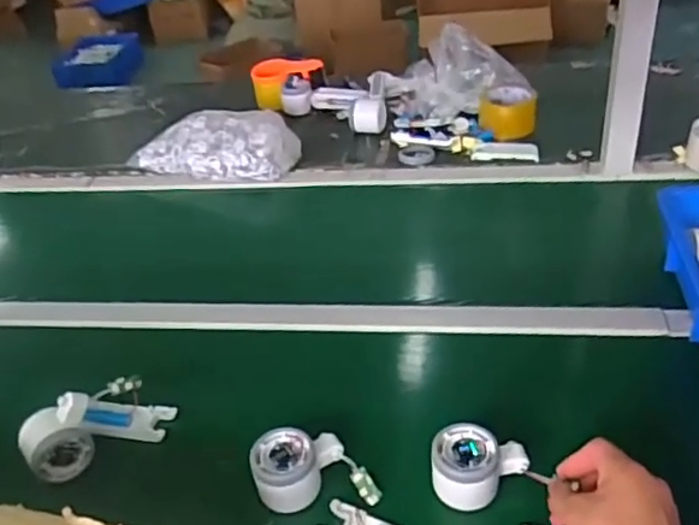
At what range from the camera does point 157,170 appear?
122.6cm

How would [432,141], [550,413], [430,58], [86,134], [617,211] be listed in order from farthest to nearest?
1. [86,134]
2. [430,58]
3. [432,141]
4. [617,211]
5. [550,413]

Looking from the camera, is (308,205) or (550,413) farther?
(308,205)

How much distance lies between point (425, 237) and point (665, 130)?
59.8cm

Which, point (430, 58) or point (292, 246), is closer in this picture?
point (292, 246)

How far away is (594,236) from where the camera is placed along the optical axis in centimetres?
110.2

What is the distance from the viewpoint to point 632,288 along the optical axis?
109.6 cm

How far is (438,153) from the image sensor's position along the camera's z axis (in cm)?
116.4

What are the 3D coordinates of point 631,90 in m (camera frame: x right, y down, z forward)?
(0.400, -0.244, 0.977)

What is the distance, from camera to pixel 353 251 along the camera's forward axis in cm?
117.4

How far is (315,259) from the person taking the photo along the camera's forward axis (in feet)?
3.866

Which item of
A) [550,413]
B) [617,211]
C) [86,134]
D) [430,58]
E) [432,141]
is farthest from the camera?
[86,134]

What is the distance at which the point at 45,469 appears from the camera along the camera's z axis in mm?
665

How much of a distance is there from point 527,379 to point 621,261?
0.287m

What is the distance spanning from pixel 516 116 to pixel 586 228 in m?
0.244

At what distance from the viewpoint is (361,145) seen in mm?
1257

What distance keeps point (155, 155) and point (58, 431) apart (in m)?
0.671

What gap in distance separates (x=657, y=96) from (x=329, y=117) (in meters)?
0.660

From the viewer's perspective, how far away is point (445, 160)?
3.767 ft

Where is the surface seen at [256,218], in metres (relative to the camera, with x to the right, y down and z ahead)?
(-0.159, -0.075, 1.178)

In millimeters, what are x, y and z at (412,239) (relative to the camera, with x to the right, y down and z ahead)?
(106, -40, 1164)

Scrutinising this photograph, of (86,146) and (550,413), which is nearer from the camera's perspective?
(550,413)

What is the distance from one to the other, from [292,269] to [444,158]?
12.53 inches
